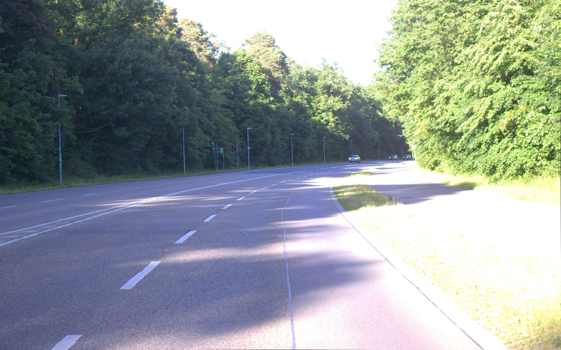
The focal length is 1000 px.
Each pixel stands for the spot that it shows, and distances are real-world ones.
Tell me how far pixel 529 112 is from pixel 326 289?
29128 millimetres

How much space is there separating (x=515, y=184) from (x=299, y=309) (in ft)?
100

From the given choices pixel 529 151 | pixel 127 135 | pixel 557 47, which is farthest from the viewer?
pixel 127 135

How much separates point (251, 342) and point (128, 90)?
6537 cm

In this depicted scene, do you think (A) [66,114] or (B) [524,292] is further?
(A) [66,114]

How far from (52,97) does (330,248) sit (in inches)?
1702

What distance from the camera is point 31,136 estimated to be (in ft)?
178

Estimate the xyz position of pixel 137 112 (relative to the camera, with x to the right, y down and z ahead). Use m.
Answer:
(-9.91, -4.11, 70.49)

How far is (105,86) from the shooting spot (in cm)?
6941

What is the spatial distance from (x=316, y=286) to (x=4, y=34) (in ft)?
149

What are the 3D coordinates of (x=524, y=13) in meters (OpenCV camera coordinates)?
(9.94, -6.34, 40.43)

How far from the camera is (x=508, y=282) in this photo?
38.2 ft

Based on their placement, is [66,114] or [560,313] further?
[66,114]

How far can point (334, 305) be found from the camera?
10140 millimetres

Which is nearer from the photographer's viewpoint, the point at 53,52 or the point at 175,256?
the point at 175,256

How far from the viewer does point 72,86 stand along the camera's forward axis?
65.2 meters

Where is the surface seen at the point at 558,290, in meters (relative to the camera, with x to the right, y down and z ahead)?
(3.03, 1.28, 10.84)

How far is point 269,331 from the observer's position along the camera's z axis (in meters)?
8.57

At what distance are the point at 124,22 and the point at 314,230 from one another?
52.7m

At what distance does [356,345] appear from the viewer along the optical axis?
8070 millimetres

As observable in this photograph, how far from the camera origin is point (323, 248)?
53.4 feet

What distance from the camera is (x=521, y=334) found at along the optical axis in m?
8.53

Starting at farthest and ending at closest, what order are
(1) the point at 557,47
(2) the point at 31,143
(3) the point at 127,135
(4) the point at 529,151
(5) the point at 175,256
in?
(3) the point at 127,135
(2) the point at 31,143
(4) the point at 529,151
(1) the point at 557,47
(5) the point at 175,256
